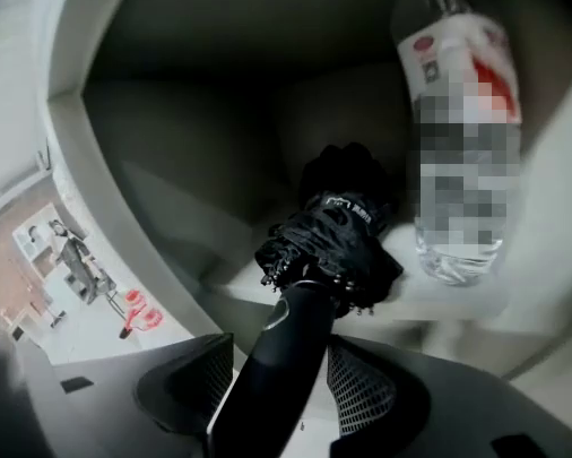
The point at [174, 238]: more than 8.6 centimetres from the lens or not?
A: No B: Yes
B
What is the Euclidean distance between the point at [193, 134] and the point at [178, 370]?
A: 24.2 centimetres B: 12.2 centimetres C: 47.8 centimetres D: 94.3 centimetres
A
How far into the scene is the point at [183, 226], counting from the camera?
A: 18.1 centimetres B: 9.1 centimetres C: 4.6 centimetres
A
